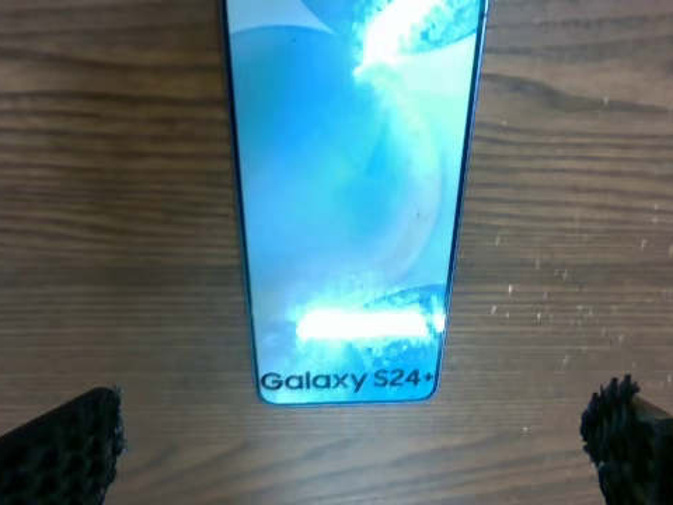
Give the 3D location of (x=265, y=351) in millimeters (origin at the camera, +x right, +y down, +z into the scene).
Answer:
(-27, 38, 176)

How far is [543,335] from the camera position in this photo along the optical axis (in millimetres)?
192

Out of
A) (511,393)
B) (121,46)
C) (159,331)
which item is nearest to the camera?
(121,46)

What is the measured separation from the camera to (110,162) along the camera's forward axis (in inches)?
5.99

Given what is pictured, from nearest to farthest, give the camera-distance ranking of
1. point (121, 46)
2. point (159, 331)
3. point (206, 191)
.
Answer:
point (121, 46) < point (206, 191) < point (159, 331)

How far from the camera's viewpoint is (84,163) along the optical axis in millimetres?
152

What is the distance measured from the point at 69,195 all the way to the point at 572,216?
0.594ft

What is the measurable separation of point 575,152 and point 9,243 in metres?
0.204

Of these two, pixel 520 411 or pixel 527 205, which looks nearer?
pixel 527 205

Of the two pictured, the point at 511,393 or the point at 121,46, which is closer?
the point at 121,46

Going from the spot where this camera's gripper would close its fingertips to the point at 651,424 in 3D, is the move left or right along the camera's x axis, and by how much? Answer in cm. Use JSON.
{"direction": "right", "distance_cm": 5.5}

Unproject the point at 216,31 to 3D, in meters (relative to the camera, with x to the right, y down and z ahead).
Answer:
(-0.036, -0.066, 0.137)

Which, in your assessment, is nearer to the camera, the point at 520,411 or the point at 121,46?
the point at 121,46

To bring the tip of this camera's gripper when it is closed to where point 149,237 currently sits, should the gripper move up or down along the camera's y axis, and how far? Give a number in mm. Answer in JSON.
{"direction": "up", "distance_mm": 39}

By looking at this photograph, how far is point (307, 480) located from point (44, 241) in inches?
6.27

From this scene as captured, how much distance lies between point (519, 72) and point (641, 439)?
0.114m

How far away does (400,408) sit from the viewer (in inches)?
8.10

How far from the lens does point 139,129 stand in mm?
148

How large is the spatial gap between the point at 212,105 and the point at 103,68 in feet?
0.112

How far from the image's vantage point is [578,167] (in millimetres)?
161

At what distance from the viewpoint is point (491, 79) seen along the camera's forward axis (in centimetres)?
14.7

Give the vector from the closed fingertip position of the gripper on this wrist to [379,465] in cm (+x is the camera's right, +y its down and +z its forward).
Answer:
(2.1, 7.0, 12.6)

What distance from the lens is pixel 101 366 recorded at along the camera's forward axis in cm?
18.8

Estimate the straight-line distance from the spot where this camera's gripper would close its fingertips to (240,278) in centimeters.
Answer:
9.0

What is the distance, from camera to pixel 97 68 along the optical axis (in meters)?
0.140

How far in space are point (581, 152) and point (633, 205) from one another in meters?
0.032

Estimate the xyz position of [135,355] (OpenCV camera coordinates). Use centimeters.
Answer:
(-8.2, 4.2, 18.6)
